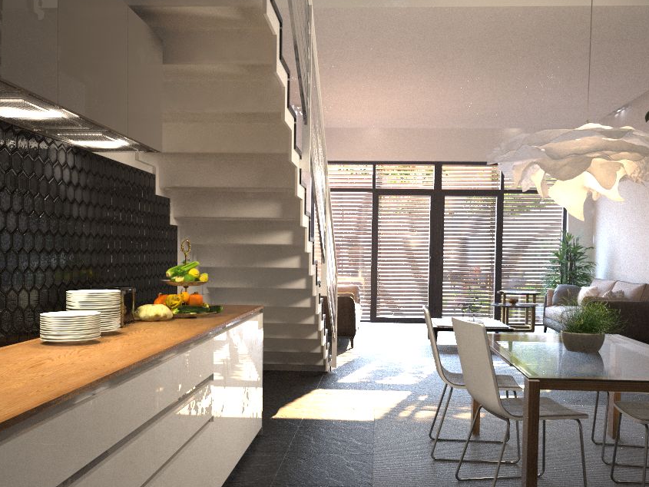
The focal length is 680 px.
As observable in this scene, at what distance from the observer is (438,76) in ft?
27.6

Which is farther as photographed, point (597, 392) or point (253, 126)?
point (597, 392)

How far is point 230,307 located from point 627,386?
2434mm

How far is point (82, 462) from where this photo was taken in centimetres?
180

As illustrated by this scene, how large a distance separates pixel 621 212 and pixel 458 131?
3122 millimetres

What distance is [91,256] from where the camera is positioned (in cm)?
328

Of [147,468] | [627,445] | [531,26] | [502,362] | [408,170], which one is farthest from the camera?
[408,170]

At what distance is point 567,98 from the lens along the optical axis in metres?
9.45

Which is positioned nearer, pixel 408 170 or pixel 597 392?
pixel 597 392

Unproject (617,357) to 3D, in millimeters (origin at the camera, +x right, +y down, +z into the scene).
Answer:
(1564, 607, 3566)

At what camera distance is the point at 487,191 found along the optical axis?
12155mm

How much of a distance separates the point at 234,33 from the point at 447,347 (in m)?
6.54

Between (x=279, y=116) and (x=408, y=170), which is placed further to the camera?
(x=408, y=170)

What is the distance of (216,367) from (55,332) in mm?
926

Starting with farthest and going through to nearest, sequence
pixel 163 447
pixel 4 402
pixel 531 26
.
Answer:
pixel 531 26 → pixel 163 447 → pixel 4 402

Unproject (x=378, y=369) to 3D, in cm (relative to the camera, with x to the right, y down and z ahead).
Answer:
(58, 136, 729)

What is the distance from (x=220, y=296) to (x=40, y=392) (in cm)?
400

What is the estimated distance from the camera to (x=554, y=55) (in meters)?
7.46

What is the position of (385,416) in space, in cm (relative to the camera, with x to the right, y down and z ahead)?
(46, 132, 511)

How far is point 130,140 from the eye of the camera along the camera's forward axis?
2.93 meters

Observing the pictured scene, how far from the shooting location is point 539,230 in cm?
1214

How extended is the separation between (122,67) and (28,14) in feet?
2.40

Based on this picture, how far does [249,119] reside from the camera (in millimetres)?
3820
